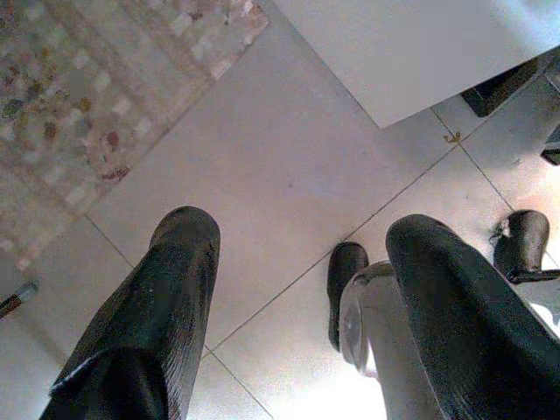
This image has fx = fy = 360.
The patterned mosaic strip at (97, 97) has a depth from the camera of 62.9 centimetres.
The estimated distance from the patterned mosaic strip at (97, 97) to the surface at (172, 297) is 68.0 centimetres.
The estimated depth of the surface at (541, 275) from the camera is 51.0 centimetres.
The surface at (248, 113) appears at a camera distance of 61.6 centimetres.
